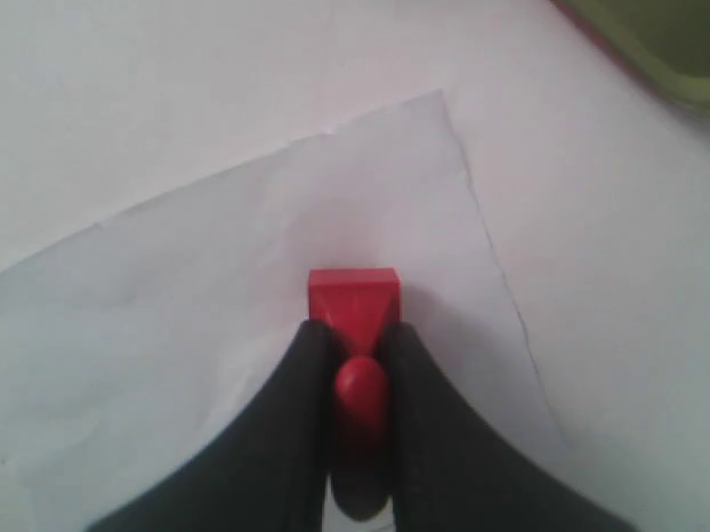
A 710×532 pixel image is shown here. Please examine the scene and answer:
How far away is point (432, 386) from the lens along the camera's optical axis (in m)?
0.091

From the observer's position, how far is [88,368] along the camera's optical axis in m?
0.155

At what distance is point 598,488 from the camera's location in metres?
0.161

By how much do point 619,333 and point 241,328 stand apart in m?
0.103

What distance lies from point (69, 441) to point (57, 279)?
0.146 ft

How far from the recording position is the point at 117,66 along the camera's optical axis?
14.4 centimetres

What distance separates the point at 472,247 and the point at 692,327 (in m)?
0.064

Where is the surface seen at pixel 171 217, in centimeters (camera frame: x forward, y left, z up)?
(15.1, 4.9, 1.3)

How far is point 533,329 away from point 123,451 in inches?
4.62

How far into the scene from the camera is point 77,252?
15.1 centimetres

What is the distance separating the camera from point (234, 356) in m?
0.157

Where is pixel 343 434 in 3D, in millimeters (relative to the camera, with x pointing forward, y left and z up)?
(98, 2, -29)

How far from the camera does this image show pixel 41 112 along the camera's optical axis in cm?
14.6

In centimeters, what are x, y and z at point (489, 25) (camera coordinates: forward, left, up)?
(14.5, -3.5, 6.3)

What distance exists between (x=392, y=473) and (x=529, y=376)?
66 millimetres

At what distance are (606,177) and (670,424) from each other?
0.231ft

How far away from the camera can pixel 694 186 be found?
0.495ft

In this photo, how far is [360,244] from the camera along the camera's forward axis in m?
0.153
